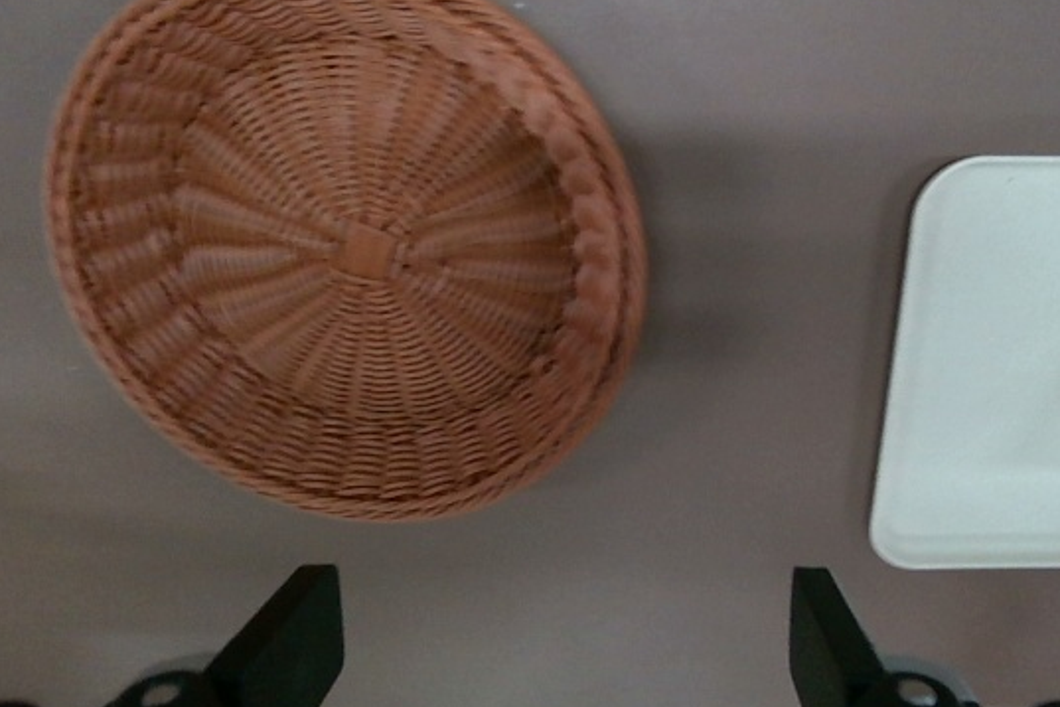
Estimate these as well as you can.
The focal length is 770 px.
Looking at the basket, how wide is it? No need to be exact.
0.29 meters
Find the distance between the basket and the camera. No need to be exact.
0.41 meters
